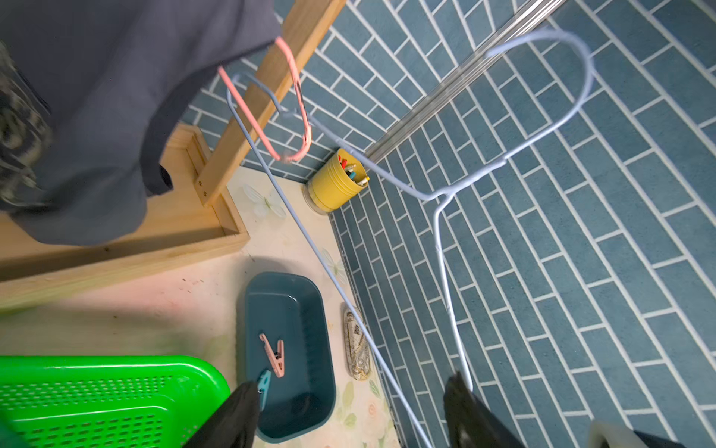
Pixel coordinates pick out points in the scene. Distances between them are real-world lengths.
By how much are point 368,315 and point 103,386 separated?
1.916 ft

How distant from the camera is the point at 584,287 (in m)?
0.457

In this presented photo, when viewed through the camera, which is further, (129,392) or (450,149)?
(450,149)

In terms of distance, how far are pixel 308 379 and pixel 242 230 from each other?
292 millimetres

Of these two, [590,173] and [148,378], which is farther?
[590,173]

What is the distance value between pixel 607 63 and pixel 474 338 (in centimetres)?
54.6

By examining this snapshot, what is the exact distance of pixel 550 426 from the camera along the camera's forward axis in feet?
1.570

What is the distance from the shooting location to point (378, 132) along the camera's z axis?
2.241 ft

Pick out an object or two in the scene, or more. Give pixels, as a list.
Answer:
- pink hanger (306, 120)

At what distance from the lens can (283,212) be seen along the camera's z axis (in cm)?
64.0

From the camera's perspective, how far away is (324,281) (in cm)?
64.7

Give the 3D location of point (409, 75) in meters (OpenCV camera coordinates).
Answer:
(0.132, -0.341, 0.554)

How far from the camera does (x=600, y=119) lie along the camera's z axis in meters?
0.452

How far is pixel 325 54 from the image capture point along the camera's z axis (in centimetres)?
45.3

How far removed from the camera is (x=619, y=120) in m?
0.436

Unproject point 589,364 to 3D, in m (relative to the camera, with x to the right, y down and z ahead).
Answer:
(0.431, 0.208, 0.450)

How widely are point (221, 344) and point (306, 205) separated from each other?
40.2 cm

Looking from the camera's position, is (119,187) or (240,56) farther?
(119,187)
